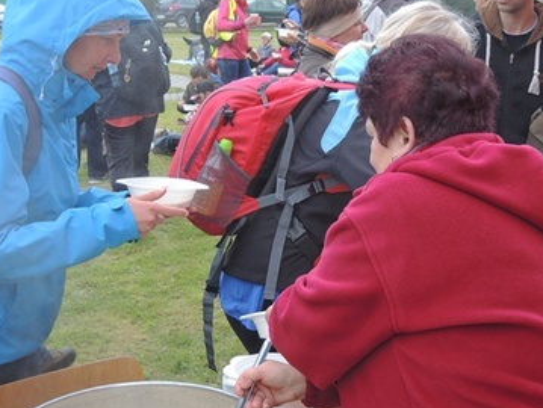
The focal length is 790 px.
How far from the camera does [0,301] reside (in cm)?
233

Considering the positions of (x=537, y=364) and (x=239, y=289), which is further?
(x=239, y=289)

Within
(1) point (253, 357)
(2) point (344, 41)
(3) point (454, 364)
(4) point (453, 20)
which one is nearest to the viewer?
(3) point (454, 364)

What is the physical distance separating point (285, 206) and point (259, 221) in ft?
0.36

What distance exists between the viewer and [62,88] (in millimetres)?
2399

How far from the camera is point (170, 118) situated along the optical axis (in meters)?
11.8

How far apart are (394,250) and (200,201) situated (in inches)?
53.9

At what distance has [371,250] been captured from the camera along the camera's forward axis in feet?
4.42

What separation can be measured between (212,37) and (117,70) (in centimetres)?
512

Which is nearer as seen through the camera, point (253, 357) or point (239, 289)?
point (253, 357)

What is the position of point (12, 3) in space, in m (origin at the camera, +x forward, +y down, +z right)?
(2.43, -0.60, -0.78)

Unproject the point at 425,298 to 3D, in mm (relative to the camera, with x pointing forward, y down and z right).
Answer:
(1327, 161, 263)

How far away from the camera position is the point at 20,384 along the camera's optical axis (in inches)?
84.0

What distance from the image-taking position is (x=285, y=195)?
2575 mm

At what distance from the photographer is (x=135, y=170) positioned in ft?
23.6

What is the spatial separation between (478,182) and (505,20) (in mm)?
3020

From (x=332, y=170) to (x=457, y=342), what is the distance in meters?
1.24

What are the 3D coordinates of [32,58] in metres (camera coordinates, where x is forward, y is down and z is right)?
(2.34, -0.42, -0.69)

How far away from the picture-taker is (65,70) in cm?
240

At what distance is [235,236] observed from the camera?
2.69 meters

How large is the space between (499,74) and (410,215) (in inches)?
118

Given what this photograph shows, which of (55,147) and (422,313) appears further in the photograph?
(55,147)

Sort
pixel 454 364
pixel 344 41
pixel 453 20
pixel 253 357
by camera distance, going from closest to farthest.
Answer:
pixel 454 364 → pixel 253 357 → pixel 453 20 → pixel 344 41
